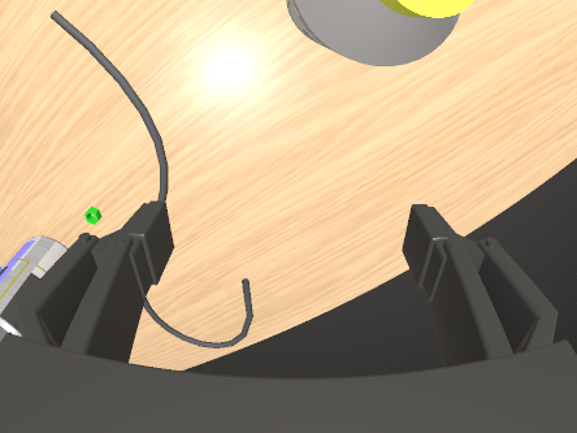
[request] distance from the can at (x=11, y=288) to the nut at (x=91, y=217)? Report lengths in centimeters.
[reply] 9.5 centimeters.
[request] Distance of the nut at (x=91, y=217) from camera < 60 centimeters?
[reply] Yes.
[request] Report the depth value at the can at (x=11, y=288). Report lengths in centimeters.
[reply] 21.0 centimeters.
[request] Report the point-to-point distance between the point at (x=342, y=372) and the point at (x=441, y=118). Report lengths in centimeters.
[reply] 201.5 centimeters.
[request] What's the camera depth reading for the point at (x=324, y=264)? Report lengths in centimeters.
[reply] 29.3 centimeters.
